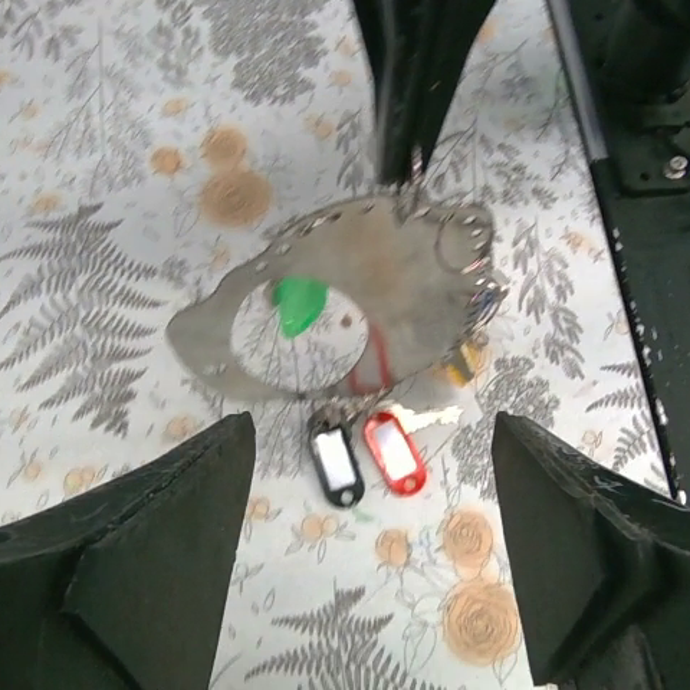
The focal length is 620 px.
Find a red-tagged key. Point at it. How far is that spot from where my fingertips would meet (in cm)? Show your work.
Where the fingertips would meet: at (369, 429), depth ≈ 14.9 cm
Red-tagged key: at (394, 452), depth ≈ 34.2 cm
Forward = object depth - fingertip depth = 34.2 - 14.9 = 19.3 cm
Right of the fingertips ≈ 1.1 cm
Down from the fingertips ≈ 3.7 cm
Total distance = sqrt(forward^2 + right^2 + down^2) = sqrt(19.3^2 + 1.1^2 + 3.7^2) = 19.7 cm
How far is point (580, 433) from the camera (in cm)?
34.9
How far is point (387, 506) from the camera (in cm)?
33.3
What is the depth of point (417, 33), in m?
0.138
